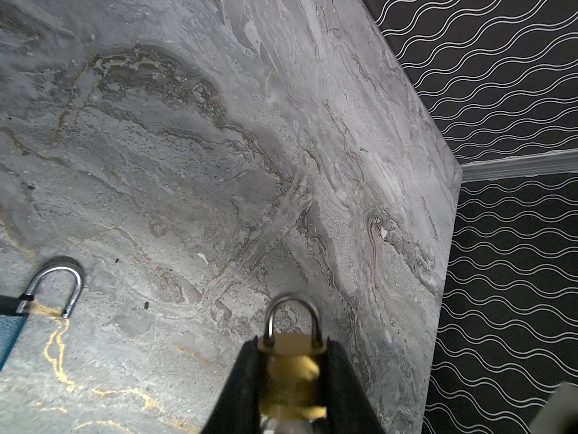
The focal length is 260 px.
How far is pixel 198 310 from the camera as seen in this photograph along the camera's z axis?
0.267 m

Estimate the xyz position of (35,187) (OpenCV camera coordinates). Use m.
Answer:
(-0.186, -0.020, 0.194)

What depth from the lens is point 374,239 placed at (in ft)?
1.484

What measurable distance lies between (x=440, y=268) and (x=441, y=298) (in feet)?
0.220

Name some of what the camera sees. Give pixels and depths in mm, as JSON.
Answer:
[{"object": "brass padlock", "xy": [288, 369], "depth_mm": 76}]

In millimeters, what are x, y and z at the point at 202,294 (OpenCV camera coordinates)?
(-88, 74, 270)

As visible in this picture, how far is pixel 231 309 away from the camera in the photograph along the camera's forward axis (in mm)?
289

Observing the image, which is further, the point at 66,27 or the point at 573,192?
the point at 573,192

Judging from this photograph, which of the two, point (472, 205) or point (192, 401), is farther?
point (472, 205)

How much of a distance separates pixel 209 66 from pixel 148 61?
2.33 inches

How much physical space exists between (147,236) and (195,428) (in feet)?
0.609

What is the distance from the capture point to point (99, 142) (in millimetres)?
216

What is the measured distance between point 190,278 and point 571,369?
0.668 meters

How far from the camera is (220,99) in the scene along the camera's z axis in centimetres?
27.9

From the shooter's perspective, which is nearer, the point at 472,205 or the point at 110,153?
the point at 110,153

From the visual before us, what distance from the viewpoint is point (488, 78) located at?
1.668 ft

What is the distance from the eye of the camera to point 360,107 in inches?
16.86

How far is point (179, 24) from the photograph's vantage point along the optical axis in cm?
25.2
